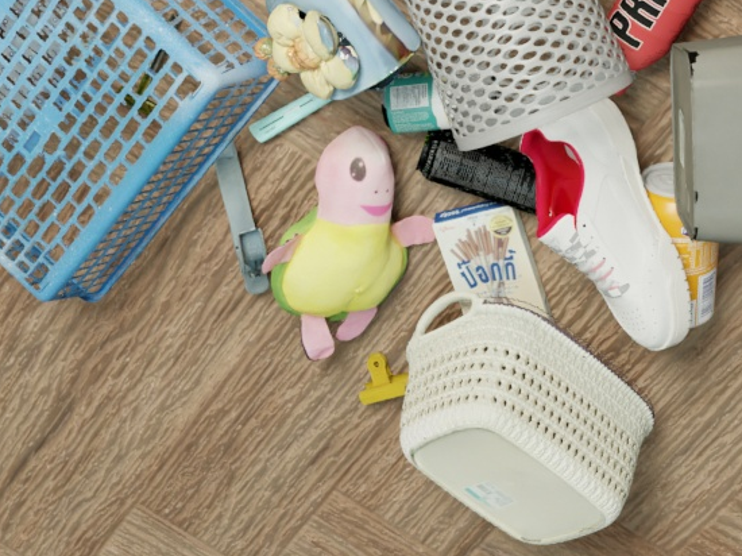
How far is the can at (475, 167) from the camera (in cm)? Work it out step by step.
Edge pixels: (421, 150), (535, 185)
Actual span across the view ≈ 11.1 cm
Span in the image = √((535 − 421)² + (185 − 150)²) = 119 px
Focal length ≈ 1240 px
Depth = focal length × actual span / span in the image = 1240 × 11.1 / 119 = 115.7 cm
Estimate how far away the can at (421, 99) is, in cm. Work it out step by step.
Edge pixels: (379, 89), (452, 127)
Actual span across the view ≈ 7.5 cm
Span in the image = √((452 − 379)² + (127 − 89)²) = 82 px
Depth = focal length × actual span / span in the image = 1240 × 7.5 / 82 = 113.4 cm
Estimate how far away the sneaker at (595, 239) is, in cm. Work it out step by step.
Edge pixels: (560, 119), (651, 350)
Actual span across the view ≈ 21.8 cm
Span in the image = √((651 − 560)² + (350 − 119)²) = 248 px
Depth = focal length × actual span / span in the image = 1240 × 21.8 / 248 = 109.0 cm
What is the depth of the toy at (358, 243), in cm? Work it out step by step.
Edge pixels: (387, 145), (273, 296)
Actual span across the view ≈ 18.1 cm
Span in the image = √((387 − 273)² + (296 − 145)²) = 189 px
Depth = focal length × actual span / span in the image = 1240 × 18.1 / 189 = 118.8 cm
